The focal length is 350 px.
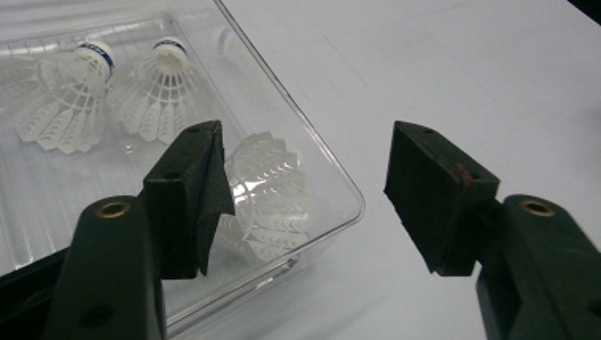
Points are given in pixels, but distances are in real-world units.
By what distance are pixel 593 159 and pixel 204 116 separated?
35.8cm

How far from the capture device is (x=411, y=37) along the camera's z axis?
0.368 metres

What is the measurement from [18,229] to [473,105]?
1.199ft

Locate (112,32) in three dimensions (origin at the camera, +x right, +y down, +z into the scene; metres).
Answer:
(-0.154, -0.112, 0.275)

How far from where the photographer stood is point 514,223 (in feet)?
0.235

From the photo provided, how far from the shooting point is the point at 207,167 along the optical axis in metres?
0.095

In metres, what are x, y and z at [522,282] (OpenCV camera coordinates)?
(0.040, 0.020, 0.063)

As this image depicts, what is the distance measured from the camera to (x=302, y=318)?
0.196 metres

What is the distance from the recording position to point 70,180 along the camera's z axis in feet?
0.676

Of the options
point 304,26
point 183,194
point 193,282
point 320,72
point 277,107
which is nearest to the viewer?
point 183,194

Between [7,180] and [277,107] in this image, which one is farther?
[277,107]

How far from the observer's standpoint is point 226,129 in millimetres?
251

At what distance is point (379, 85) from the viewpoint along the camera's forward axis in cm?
31.7

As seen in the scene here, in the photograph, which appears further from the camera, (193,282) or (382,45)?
(382,45)

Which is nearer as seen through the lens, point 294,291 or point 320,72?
point 294,291

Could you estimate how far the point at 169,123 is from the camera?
23.8cm

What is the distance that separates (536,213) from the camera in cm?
7.4

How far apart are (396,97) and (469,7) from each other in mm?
219

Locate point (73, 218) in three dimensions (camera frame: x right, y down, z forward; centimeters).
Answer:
(-13.2, 2.8, 19.5)

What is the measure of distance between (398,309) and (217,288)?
0.362 ft

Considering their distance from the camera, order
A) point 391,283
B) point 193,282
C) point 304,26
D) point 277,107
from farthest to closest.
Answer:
point 304,26 > point 277,107 > point 391,283 > point 193,282

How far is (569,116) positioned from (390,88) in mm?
198

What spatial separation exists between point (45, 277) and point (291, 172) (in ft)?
0.428
